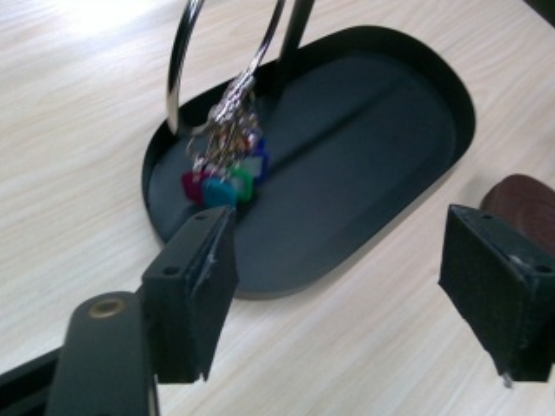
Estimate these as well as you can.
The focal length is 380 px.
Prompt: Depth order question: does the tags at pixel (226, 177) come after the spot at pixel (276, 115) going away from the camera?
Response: nope

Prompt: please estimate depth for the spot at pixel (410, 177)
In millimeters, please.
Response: 311 mm

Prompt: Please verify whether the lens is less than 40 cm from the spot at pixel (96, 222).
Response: yep

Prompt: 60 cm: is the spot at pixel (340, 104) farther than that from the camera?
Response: nope

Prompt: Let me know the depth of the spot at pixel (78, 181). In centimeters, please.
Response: 25.8 cm

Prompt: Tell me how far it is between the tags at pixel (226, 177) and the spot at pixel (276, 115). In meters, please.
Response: 0.104 m

